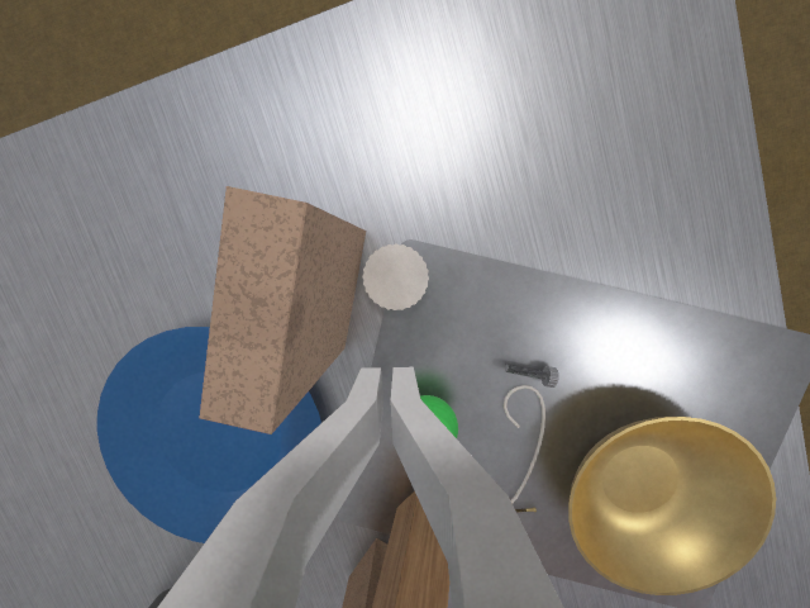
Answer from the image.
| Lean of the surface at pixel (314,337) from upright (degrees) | 0 |
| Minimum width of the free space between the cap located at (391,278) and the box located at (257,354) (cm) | 0.8 |
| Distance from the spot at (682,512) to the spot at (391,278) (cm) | 37.0 |
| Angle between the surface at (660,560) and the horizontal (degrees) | 48 |
